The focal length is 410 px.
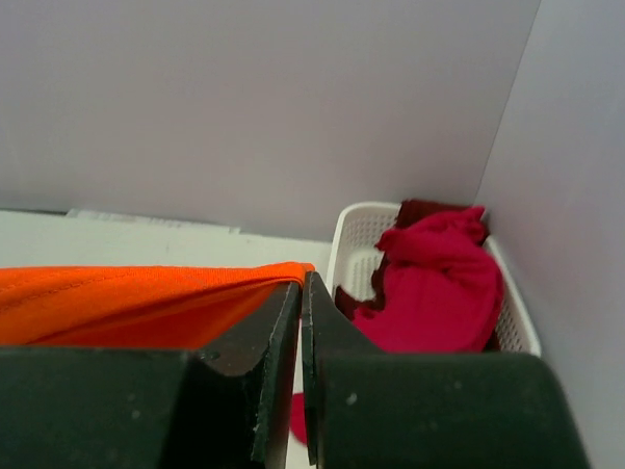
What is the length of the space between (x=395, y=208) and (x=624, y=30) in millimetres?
373

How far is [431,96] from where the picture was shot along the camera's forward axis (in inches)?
24.59

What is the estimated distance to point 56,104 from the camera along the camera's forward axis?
0.669 metres

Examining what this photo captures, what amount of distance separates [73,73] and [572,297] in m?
0.756

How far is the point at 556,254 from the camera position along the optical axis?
1.492 feet

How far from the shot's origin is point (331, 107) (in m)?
0.645

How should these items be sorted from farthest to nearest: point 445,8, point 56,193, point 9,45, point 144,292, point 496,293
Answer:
point 56,193, point 9,45, point 445,8, point 496,293, point 144,292

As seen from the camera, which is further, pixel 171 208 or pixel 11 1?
pixel 171 208

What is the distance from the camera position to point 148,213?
772 millimetres

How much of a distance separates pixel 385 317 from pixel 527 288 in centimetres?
19.1

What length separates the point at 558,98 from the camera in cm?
48.1

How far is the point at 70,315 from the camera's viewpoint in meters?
0.122

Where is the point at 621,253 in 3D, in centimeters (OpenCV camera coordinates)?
(27.9, 1.7, 35.9)

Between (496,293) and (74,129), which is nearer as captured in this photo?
(496,293)

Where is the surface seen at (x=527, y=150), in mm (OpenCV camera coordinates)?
(292, -114, 543)

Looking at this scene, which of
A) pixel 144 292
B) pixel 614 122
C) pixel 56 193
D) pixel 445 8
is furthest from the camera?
pixel 56 193

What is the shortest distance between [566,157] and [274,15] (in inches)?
16.98

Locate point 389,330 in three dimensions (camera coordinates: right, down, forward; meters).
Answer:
(0.084, 0.105, 0.444)

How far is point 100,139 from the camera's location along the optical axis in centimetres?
69.8

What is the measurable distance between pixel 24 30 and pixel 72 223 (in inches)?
11.90

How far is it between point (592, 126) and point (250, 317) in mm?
460

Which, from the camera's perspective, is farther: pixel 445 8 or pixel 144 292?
pixel 445 8

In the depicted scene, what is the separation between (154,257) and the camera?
65.2 centimetres
